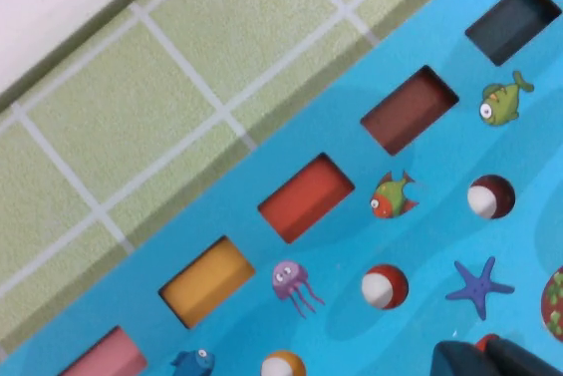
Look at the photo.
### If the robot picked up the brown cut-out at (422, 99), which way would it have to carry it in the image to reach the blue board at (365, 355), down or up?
down

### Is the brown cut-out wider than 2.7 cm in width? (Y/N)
N.

